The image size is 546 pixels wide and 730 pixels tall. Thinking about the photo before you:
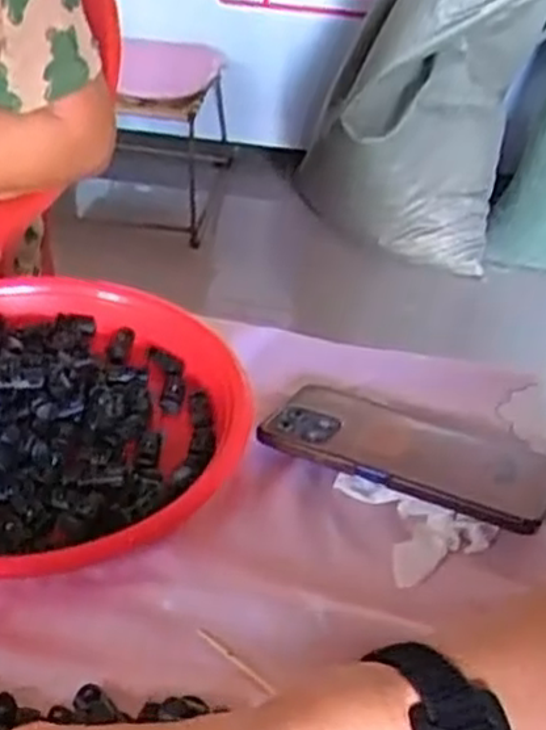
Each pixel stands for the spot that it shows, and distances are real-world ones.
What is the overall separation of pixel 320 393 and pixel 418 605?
17.2 centimetres

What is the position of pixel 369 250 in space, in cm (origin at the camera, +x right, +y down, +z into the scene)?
(17.7, -20.7, 171.8)

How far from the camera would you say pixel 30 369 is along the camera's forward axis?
0.49 metres

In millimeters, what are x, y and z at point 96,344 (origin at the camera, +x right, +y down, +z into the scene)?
(-117, -12, 573)

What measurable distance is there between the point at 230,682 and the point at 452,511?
0.508 feet

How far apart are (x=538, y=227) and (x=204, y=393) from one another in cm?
127.4

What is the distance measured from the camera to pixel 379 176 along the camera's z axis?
1641 millimetres

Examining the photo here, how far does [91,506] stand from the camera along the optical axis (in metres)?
0.43

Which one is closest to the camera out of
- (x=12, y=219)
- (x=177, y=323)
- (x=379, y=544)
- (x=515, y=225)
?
(x=379, y=544)

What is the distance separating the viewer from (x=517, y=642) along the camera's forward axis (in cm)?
32.8

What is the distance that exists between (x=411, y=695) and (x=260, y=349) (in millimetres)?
327

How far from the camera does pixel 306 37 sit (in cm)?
197.5

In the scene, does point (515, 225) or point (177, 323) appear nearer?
point (177, 323)

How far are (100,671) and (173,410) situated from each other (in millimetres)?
186

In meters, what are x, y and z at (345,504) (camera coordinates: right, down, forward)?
(0.039, 0.078, 0.476)

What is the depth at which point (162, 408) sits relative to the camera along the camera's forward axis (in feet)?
1.70

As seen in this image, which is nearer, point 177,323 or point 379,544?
point 379,544

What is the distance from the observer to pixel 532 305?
173.9 cm

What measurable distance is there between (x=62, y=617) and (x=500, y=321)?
1493 millimetres

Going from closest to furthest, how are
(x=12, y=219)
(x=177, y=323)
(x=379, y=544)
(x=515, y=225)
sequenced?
(x=379, y=544)
(x=177, y=323)
(x=12, y=219)
(x=515, y=225)

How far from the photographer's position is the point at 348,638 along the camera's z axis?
0.40 meters

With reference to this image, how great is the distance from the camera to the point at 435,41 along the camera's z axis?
4.977 feet
